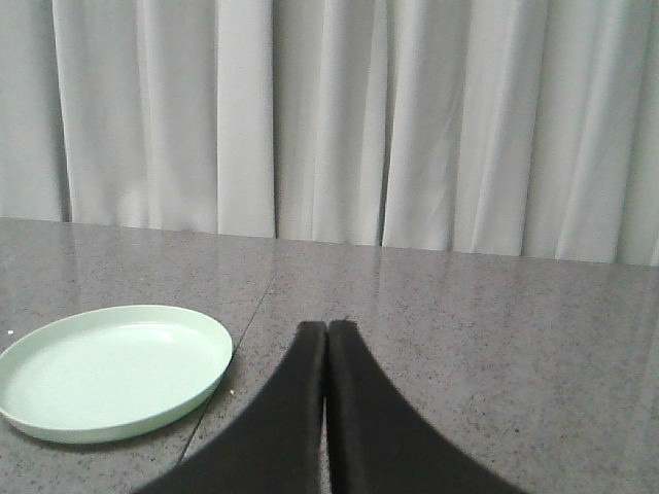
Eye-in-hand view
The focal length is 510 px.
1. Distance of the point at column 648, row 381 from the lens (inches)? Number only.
17.9
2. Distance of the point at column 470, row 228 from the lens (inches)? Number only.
31.6
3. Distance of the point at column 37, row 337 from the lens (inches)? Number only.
17.8
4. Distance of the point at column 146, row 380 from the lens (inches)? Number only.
16.3
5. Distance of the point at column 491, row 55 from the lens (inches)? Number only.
28.9
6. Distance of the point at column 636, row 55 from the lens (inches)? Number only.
27.2
